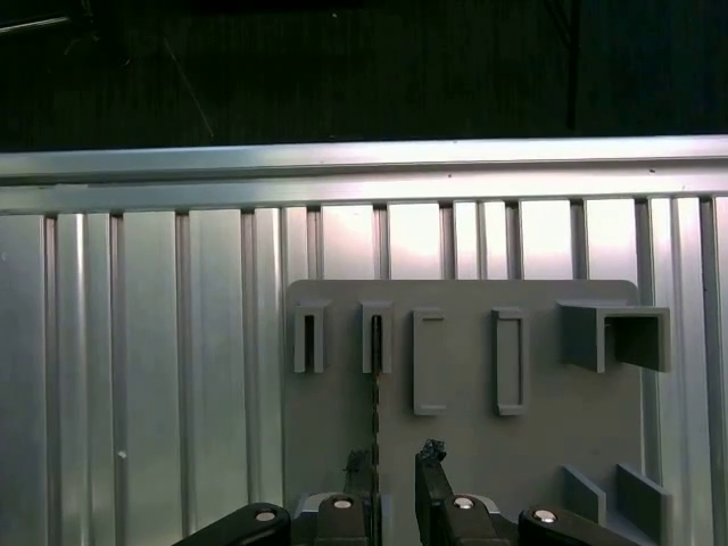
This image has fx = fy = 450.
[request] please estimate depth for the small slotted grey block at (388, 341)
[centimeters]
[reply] Close to 24.7 centimeters.
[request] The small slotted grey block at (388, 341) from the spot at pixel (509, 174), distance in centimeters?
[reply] It comes to 12.5 centimeters.
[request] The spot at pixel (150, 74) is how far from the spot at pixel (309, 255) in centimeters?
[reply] About 105.0 centimeters.
